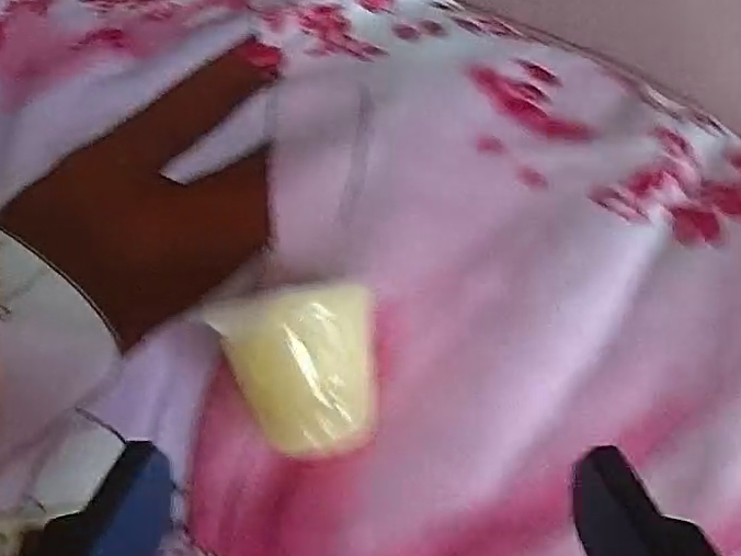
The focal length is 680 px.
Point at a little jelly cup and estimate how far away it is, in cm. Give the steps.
Position in the image: (306, 376)
Opposite edges: (237, 387), (375, 357)
Size in pixels = √((375 − 237)² + (387 − 357)²) = 141 px
Actual size ≈ 3.3 cm
Depth = focal length × actual size ÷ size in pixels = 680 × 3.3 ÷ 141 = 15.9 cm
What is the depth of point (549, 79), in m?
0.231
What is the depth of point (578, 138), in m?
0.211
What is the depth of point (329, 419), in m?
0.152
